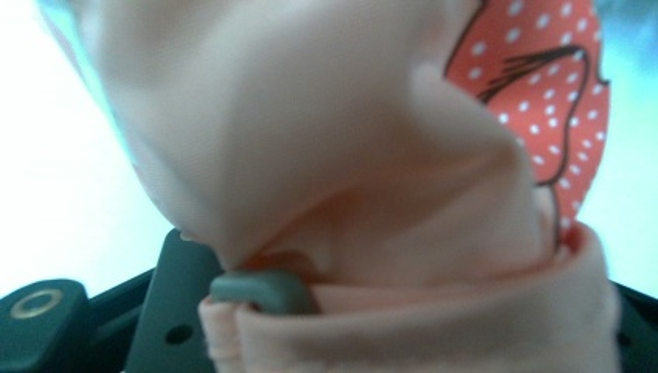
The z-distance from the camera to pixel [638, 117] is 6.5 in.
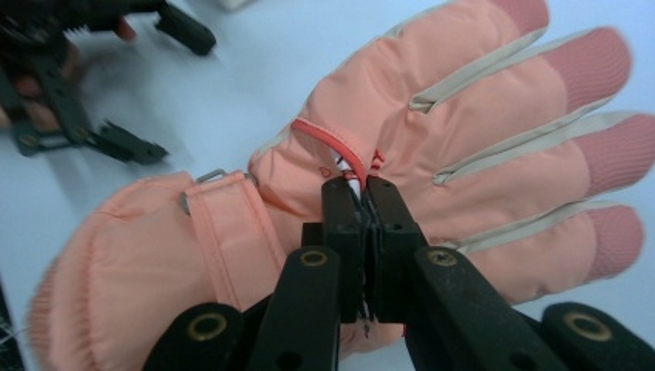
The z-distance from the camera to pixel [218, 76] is 10.1 in.
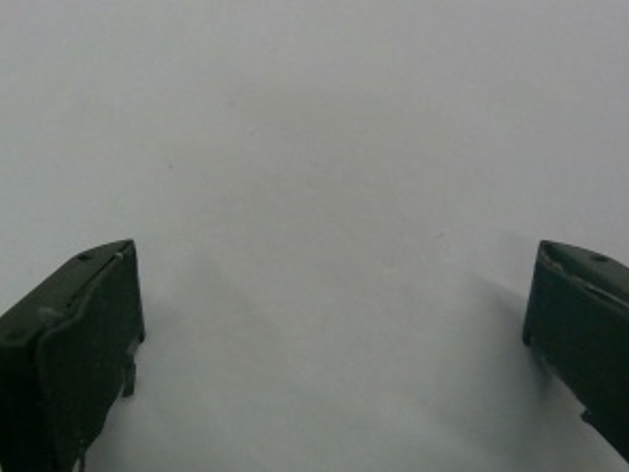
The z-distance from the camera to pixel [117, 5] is 6.1 in.
